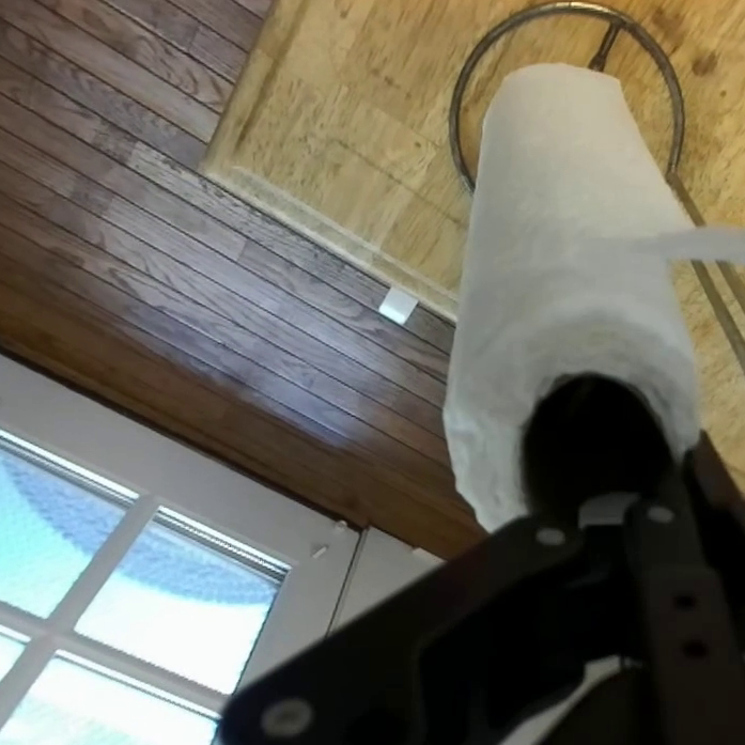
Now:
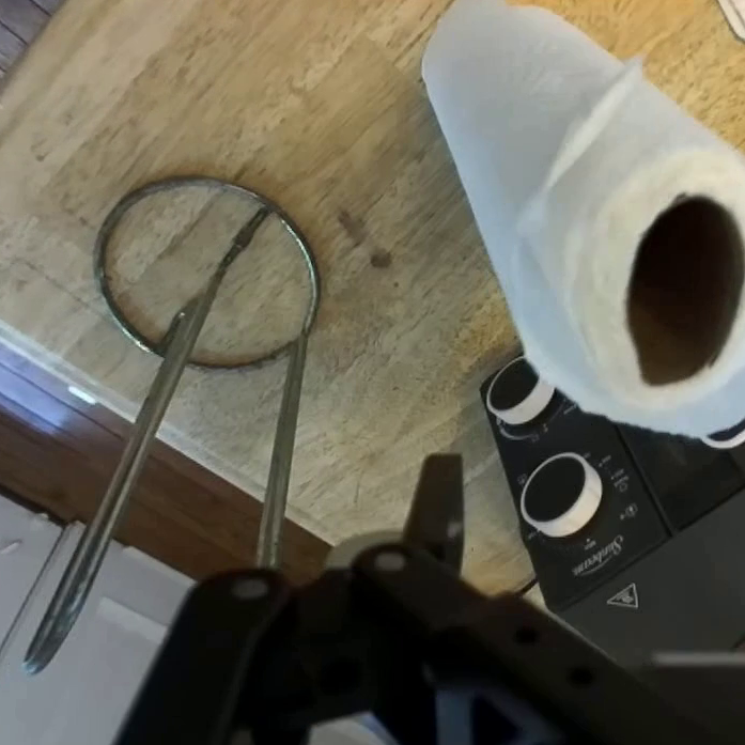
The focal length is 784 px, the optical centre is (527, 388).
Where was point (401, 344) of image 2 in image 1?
[733, 172]
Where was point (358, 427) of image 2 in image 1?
[688, 289]
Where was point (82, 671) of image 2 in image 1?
hidden
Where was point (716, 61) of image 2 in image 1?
out of view
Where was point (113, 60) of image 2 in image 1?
out of view
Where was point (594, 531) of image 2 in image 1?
out of view
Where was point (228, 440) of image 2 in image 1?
hidden
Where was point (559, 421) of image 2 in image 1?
out of view
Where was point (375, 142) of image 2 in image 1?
out of view
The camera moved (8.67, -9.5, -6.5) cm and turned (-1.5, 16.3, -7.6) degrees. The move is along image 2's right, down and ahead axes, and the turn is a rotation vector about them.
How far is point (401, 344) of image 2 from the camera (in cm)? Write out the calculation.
In image 1: (733, 172)
Lens distortion: small
Corrected for the turn = (733, 172) rotated by (1.5, -16.3, 7.6) degrees = (534, 172)
Parallax in y = 172 - 344 = -172 px
Pixels from centre = 172 - 388 = -216 px
Depth = (focal length · move down - pixels from centre · move ahead) / parallax = (784 · (-9.5) - (-216) · (-6.5)) / (-172) = (-7448 - 1404) / (-172) = -8852 / (-172) = 51.5 cm
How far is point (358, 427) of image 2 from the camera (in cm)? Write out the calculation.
In image 1: (688, 289)
Lens distortion: small
Corrected for the turn = (688, 289) rotated by (1.5, -16.3, 7.6) degrees = (476, 277)
Parallax in y = 277 - 427 = -150 px
Pixels from centre = 277 - 388 = -111 px
Depth = (focal length · move down - pixels from centre · move ahead) / parallax = (784 · (-9.5) - (-111) · (-6.5)) / (-150) = (-7448 - 721.5) / (-150) = -8169.5 / (-150) = 54.5 cm
